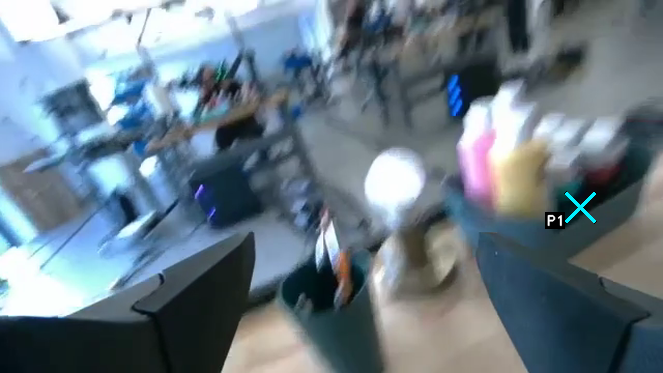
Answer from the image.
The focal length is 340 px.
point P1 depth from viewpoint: 35 cm
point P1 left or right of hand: right
